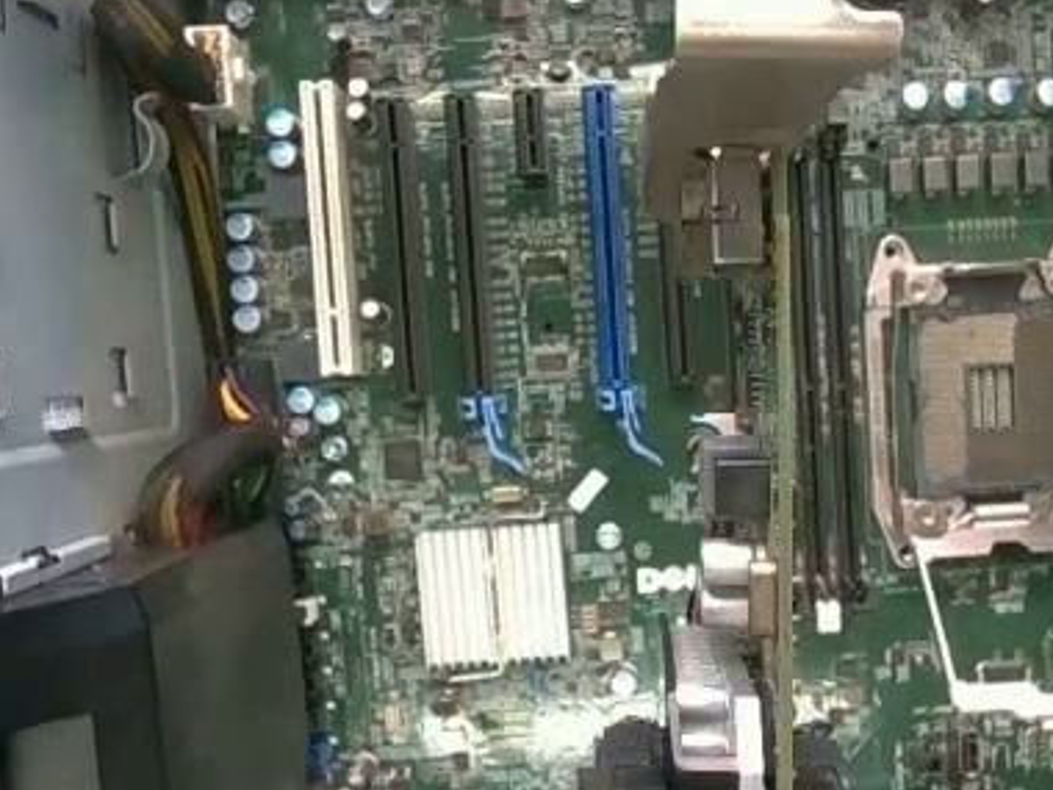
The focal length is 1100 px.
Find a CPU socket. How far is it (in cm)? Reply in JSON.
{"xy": [982, 350], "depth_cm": 33.7}
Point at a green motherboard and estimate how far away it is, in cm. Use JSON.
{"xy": [1026, 123], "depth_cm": 33.5}
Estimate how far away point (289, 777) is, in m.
0.30
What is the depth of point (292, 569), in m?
0.33
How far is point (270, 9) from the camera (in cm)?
32.5
